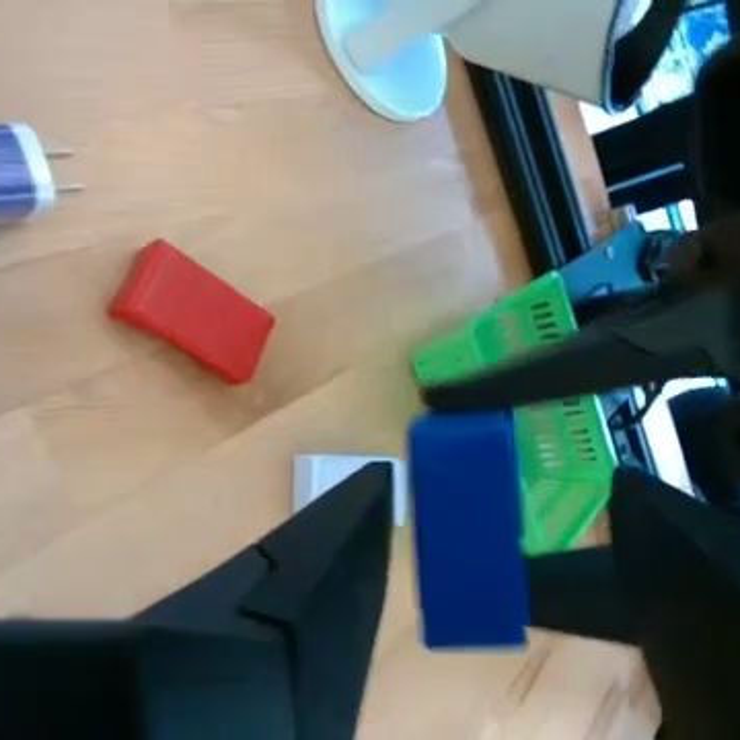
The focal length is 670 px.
Please check if the red block at [173, 301]'s width goes beyond 2 inches. Write 1 for yes and 0 for no.
Answer:
0
is the blue block at [461, 442] over 1.3 inches wide
Write 1 for yes and 0 for no.
Answer:
0
Which is physically bigger? the blue block at [461, 442] or the red block at [173, 301]
Answer:
the red block
distance camera the red block at [173, 301]
No need to be exact.
Answer:
10 inches
